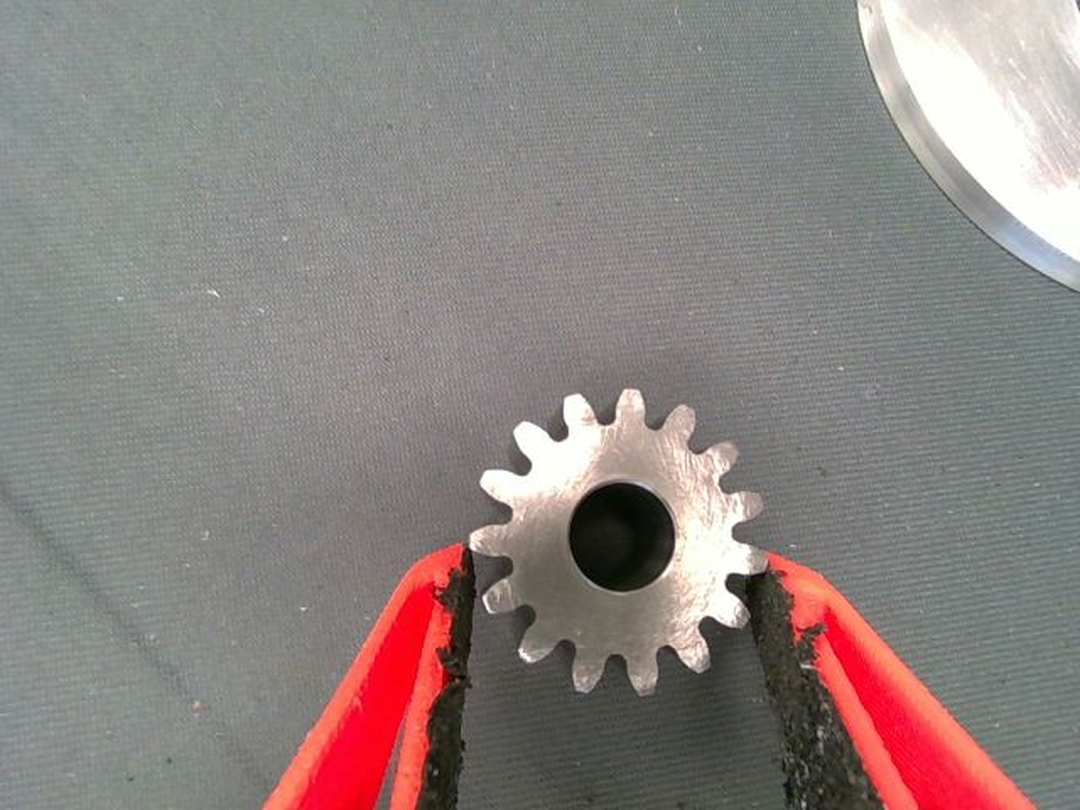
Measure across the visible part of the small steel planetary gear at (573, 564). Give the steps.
True size: about 3.8 cm
Opposite edges: (486, 608), (720, 491)
Size in the image = sqrt((720 - 486)^2 + (608 - 491)^2) = 262 px
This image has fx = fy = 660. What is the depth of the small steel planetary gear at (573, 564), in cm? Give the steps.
Distance from the camera = focal length * true size / size in the image = 660 * 3.8 / 262 = 9.6 cm
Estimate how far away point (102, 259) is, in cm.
11.0
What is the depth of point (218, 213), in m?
0.113
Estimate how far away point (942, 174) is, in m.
0.129
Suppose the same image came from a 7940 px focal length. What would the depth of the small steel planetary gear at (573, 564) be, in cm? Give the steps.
Distance from the camera = focal length * true size / size in the image = 7940 * 3.8 / 262 = 115.2 cm
